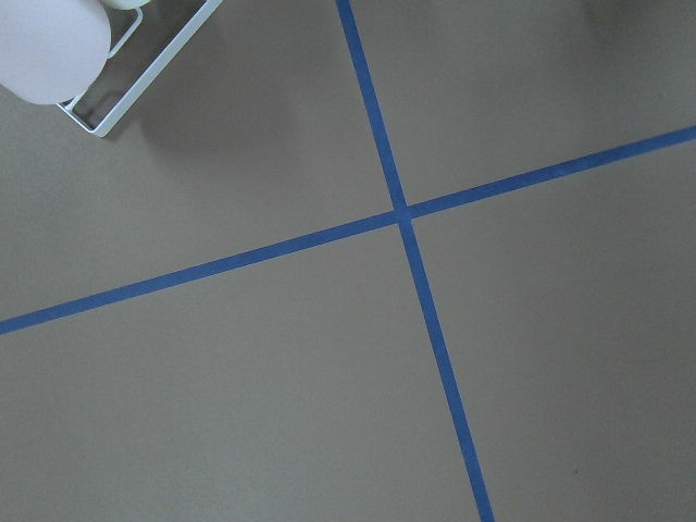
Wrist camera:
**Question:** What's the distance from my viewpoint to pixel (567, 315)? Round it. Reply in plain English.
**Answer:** Pixel (567, 315) sits 37 cm from the camera.

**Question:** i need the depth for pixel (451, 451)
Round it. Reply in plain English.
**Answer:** Along the camera's viewing axis, pixel (451, 451) is 38 cm out.

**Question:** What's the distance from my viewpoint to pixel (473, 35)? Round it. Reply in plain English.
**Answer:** Pixel (473, 35) is at a depth of 37 cm.

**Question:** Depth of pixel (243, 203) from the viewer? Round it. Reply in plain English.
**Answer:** Looking through the camera, pixel (243, 203) is about 38 cm away.

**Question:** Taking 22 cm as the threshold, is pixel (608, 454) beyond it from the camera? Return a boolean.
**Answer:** true

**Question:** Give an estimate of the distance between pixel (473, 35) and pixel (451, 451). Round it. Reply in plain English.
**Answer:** The distance from pixel (473, 35) to pixel (451, 451) is 31 cm.

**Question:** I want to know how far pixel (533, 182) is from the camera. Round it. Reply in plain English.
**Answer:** In camera coordinates, pixel (533, 182) has a depth of 37 cm.

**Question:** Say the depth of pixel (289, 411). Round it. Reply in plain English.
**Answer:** The distance between the lens and pixel (289, 411) is 38 cm.

